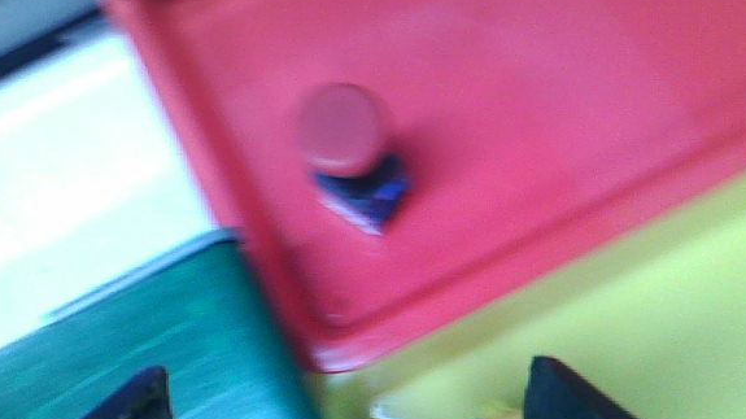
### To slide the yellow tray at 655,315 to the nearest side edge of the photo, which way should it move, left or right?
right

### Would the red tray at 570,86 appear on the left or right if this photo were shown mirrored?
left

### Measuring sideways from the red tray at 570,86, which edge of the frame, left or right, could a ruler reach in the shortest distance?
right

